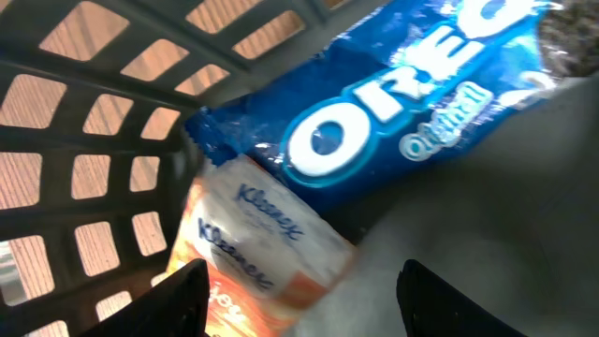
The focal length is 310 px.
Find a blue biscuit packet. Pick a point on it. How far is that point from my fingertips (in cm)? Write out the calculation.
Where the fingertips would meet: pixel (298, 276), depth ~ 9.5 cm
Blue biscuit packet: pixel (394, 101), depth ~ 10.0 cm
Ahead = object depth - fingertip depth = 10.0 - 9.5 = 0.5 cm
Right of the fingertips ~ 3.2 cm
Down from the fingertips ~ -5.6 cm
Total distance = sqrt(ahead**2 + right**2 + down**2) = sqrt(0.5**2 + 3.2**2 + (-5.6)**2) = 6.5 cm
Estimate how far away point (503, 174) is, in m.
0.107
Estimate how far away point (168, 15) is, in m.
0.087
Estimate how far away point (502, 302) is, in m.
0.109
